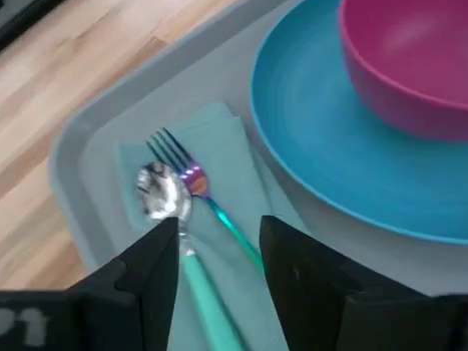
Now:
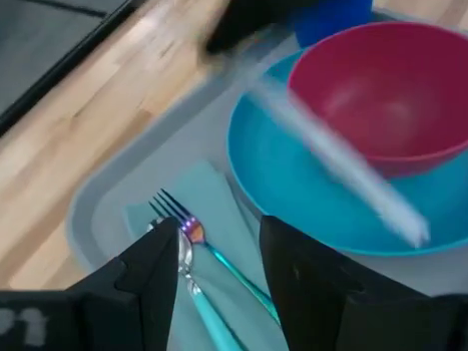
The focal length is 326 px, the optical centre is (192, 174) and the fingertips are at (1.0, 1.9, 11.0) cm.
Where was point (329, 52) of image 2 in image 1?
out of view
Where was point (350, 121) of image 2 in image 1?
[414, 64]
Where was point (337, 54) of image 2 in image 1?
out of view
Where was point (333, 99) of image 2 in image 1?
[395, 35]
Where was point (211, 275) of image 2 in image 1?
[211, 238]
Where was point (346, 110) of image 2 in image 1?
[410, 50]
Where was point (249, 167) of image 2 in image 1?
[272, 111]
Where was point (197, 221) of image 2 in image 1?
[201, 170]
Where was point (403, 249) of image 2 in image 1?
[450, 232]
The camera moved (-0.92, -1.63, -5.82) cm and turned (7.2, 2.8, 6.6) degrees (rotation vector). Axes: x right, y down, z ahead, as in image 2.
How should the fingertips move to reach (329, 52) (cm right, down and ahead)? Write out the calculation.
In image 1: out of view, so can't triangulate
Estimated depth: about 30.2 cm
Right of the camera = (x - centre x) * depth / focal length = (329 - 192) * 30.2 / 326 = 12.7 cm
Down from the camera = (y - centre y) * depth / focal length = (52 - 174) * 30.2 / 326 = -11.3 cm
Offset = (right, down, depth) - fingertips = (12.7, -11.3, 30.2) - (1.0, 1.9, 11.0) = (11.7, -13.2, 19.2) cm
Between the fingers? no
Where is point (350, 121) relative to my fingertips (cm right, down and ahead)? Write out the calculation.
In image 1: (414, 64)
Lens distortion: small
With the camera's turn undone = (414, 64) rotated by (-7.2, -2.8, -6.6) degrees = (373, 89)
Disparity in y = 89 - 121 = -32 px
Pixels from centre = 89 - 174 = -85 px
Depth = (focal length * move down - pixels from centre * move ahead) / disparity = (326 * (-1.63) - (-85) * (-5.82)) / (-32) = (-531.38 - 494.7) / (-32) = -1026.08 / (-32) = 32.1 cm
Right of the camera = (x - centre x) * depth / focal length = (350 - 192) * 32.1 / 326 = 15.6 cm
Down from the camera = (y - centre y) * depth / focal length = (121 - 174) * 32.1 / 326 = -5.2 cm
Offset = (right, down, depth) - fingertips = (15.6, -5.2, 32.1) - (1.0, 1.9, 11.0) = (14.6, -7.1, 21.1) cm
Between the fingers? no
